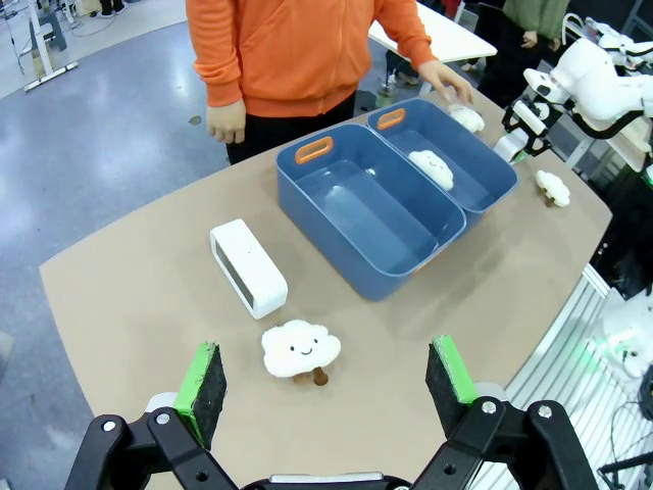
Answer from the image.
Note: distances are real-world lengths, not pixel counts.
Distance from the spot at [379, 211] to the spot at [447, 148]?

25.2 cm

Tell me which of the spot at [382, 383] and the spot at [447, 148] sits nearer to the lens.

the spot at [382, 383]

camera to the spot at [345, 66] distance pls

71.3 cm

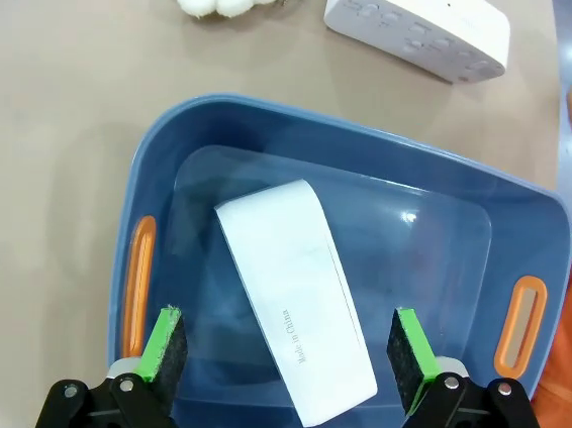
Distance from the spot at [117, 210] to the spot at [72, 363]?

12.1 cm

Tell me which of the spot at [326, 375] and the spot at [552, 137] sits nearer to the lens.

the spot at [326, 375]

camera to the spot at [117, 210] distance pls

22.6 cm

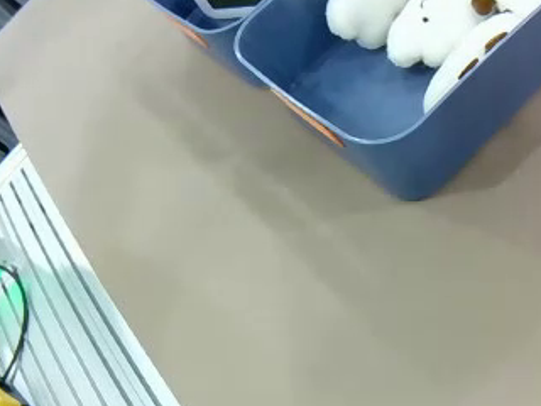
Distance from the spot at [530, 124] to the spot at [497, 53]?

9.5 cm

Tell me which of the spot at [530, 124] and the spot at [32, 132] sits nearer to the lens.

the spot at [530, 124]

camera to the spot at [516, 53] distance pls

40.2 cm

